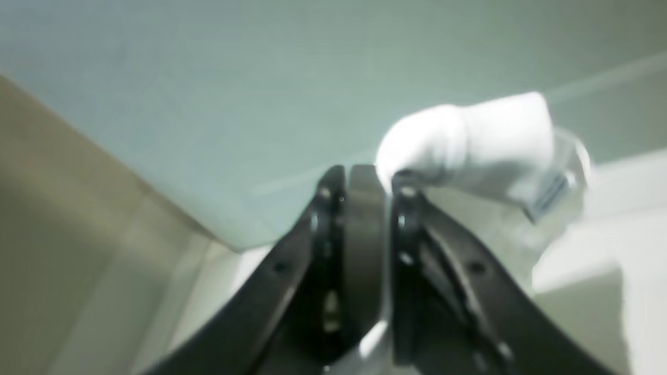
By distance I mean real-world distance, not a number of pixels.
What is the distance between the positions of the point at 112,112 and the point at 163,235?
0.790ft

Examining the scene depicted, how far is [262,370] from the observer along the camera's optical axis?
0.064 meters

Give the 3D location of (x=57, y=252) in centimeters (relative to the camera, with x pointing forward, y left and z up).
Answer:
(61.6, 32.6, -8.0)

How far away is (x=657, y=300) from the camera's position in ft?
1.066

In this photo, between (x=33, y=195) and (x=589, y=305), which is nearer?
(x=589, y=305)

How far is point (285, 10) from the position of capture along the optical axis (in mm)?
390

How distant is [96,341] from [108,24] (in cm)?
37.5

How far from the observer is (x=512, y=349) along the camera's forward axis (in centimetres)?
6.0

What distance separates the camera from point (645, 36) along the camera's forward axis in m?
0.325

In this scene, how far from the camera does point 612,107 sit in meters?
0.372

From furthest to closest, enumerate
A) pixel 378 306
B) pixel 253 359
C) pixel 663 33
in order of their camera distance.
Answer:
pixel 663 33 → pixel 378 306 → pixel 253 359

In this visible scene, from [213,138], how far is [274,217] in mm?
127

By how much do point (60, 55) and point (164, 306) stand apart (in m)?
0.347

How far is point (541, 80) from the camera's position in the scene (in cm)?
37.0

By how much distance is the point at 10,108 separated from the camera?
2.085ft

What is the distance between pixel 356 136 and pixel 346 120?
2.0cm

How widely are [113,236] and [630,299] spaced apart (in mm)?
616

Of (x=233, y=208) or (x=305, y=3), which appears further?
(x=233, y=208)

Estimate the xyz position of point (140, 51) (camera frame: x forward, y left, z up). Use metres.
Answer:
(0.458, 0.167, 0.119)

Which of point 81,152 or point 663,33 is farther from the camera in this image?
point 81,152

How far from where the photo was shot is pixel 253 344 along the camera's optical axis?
6.6 centimetres

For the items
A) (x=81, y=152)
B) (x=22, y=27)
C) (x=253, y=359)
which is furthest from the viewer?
(x=81, y=152)

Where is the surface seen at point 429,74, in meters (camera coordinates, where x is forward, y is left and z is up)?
(0.394, -0.081, 0.094)
